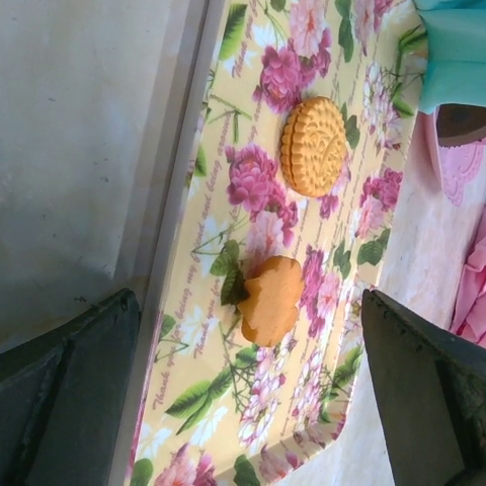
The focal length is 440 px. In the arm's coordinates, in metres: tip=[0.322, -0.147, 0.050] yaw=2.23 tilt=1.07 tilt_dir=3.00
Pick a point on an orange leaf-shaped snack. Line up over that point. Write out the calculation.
Orange leaf-shaped snack: pixel (269, 311)
Going straight down, the gripper lands at: (178, 281)
Offset right in the image ≈ 0.041 m
Offset up in the image ≈ -0.022 m
Image right, in the arm's axes = (cos(yaw), sin(yaw)) = (cos(2.23), sin(2.23)) = (-0.612, 0.790)
Image up, in the arm's axes = (-sin(yaw), cos(yaw)) = (-0.790, -0.612)
Move = offset right × image right + offset up × image up = 0.041 × (-0.612, 0.790) + (-0.022) × (-0.790, -0.612) = (-0.008, 0.046) m
New position = tip + move = (0.322, -0.147) + (-0.008, 0.046) = (0.314, -0.101) m
Length of the move = √((-0.008)² + 0.046²) = 0.047 m
Lined up before moving (within 0.02 m)? 0.047 ≥ 0.02, so no
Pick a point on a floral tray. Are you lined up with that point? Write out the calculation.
Floral tray: pixel (246, 404)
Going straight down, the gripper lands at: (178, 281)
Offset right in the image ≈ 0.049 m
Offset up in the image ≈ -0.081 m
Image right, in the arm's axes = (cos(yaw), sin(yaw)) = (cos(2.23), sin(2.23)) = (-0.612, 0.790)
Image up, in the arm's axes = (-sin(yaw), cos(yaw)) = (-0.790, -0.612)
Move = offset right × image right + offset up × image up = 0.049 × (-0.612, 0.790) + (-0.081) × (-0.790, -0.612) = (0.034, 0.088) m
New position = tip + move = (0.322, -0.147) + (0.034, 0.088) = (0.356, -0.059) m
Length of the move = √(0.034² + 0.088²) = 0.094 m
Lined up (within 0.02 m)? 0.094 ≥ 0.02, so no
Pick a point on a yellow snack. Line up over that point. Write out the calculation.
Yellow snack: pixel (315, 134)
Going straight down, the gripper lands at: (178, 281)
Offset right in the image ≈ 0.074 m
Offset up in the image ≈ 0.056 m
Image right, in the arm's axes = (cos(yaw), sin(yaw)) = (cos(2.23), sin(2.23)) = (-0.612, 0.790)
Image up, in the arm's axes = (-sin(yaw), cos(yaw)) = (-0.790, -0.612)
Move = offset right × image right + offset up × image up = 0.074 × (-0.612, 0.790) + 0.056 × (-0.790, -0.612) = (-0.090, 0.024) m
New position = tip + move = (0.322, -0.147) + (-0.090, 0.024) = (0.232, -0.123) m
Length of the move = √((-0.090)² + 0.024²) = 0.093 m
Lined up before moving (within 0.02 m)? 0.093 ≥ 0.02, so no
